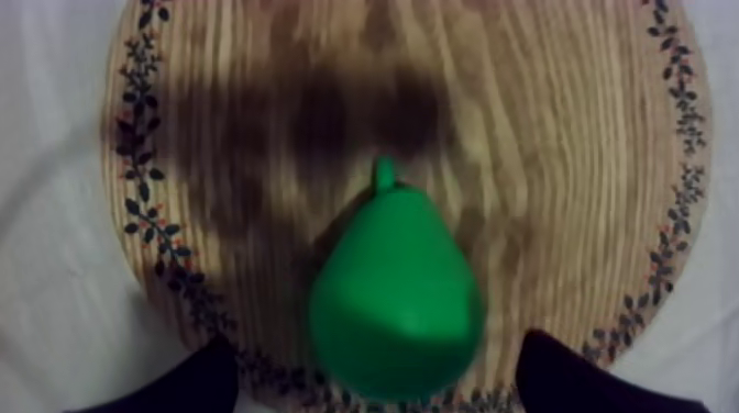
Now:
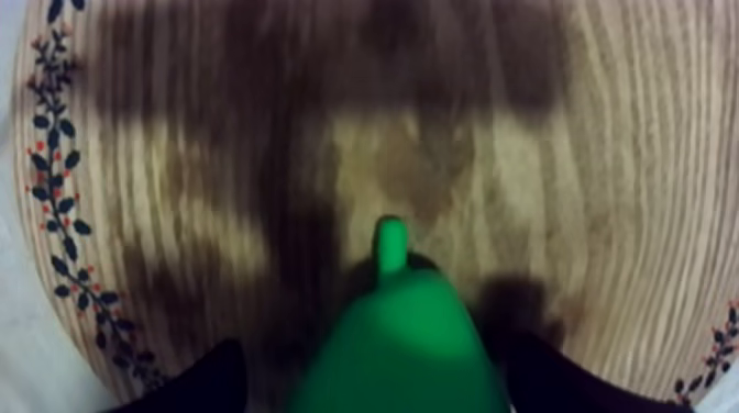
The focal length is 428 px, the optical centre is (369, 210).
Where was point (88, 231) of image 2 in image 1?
[161, 176]
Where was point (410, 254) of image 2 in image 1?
[397, 181]
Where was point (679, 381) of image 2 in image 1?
[627, 297]
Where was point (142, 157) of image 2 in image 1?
[209, 120]
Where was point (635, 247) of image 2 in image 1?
[564, 179]
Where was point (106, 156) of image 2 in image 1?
[181, 120]
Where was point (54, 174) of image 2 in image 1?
[137, 135]
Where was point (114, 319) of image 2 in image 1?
[174, 247]
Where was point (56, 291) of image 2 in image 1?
[126, 229]
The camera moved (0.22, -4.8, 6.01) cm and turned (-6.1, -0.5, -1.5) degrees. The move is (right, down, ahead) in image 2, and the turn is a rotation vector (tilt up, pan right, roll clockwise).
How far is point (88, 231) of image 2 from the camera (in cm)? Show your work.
Match in image 1: (161, 176)
Lens distortion: too large to triangulate
Depth by eye ≈ 13.3 cm
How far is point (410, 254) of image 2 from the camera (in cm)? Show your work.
Match in image 1: (397, 181)
Lens distortion: small
With the camera's turn undone = (397, 181) rotated by (6.1, 0.5, 1.5) degrees = (403, 135)
Disparity in y = 135 - 254 = -119 px
Pixels from centre = 135 - 210 = -75 px
Depth = (focal length · move down - pixels from centre · move ahead) / disparity = (428 · (-4.8) - (-75) · 6.01) / (-119) = (-2054.4 - (-450.75)) / (-119) = -1603.65 / (-119) = 13.5 cm
